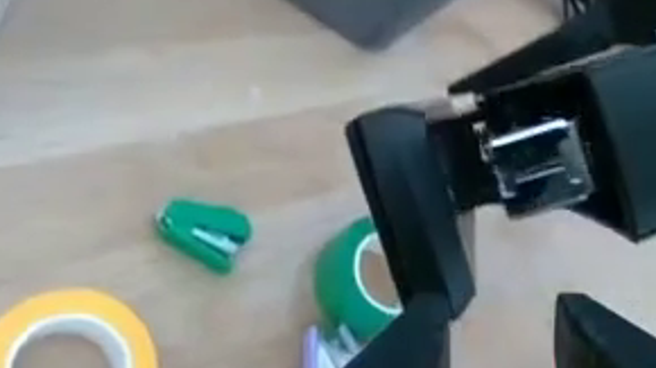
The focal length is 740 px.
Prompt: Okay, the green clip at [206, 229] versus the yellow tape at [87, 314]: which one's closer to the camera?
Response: The nearer one is the yellow tape.

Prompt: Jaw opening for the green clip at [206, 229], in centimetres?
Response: Around 2.4 cm across.

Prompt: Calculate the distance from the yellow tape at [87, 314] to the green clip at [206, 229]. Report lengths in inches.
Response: That's roughly 2.6 in.

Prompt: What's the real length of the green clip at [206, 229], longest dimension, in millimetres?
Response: Around 36 mm, longest side.

